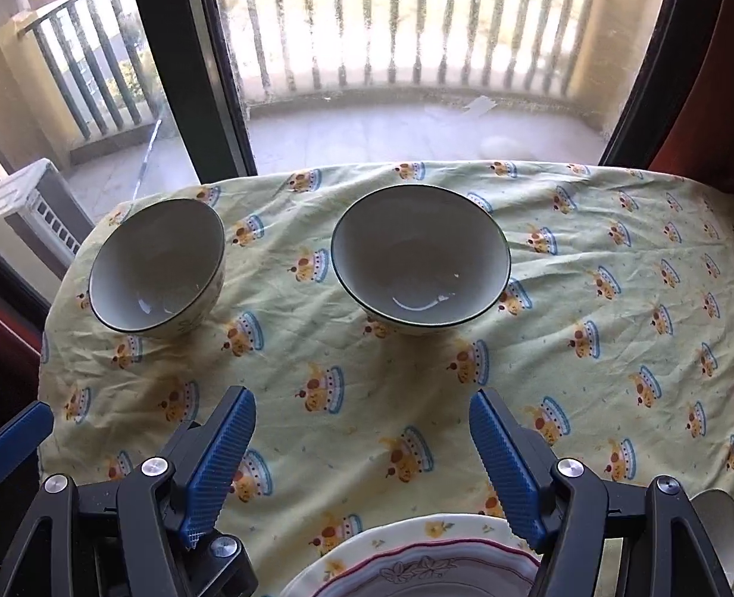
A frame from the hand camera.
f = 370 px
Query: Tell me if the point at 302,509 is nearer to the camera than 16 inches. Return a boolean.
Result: true
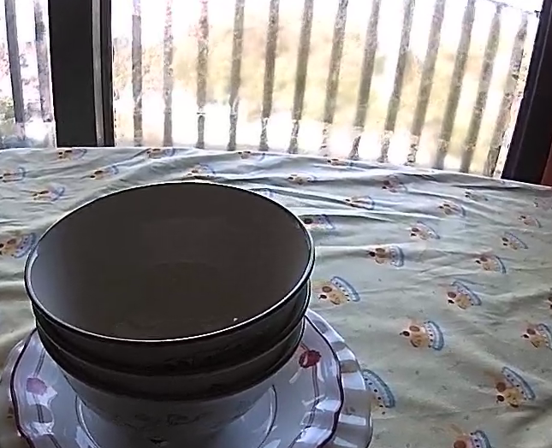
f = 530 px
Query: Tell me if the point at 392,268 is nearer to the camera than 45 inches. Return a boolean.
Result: true
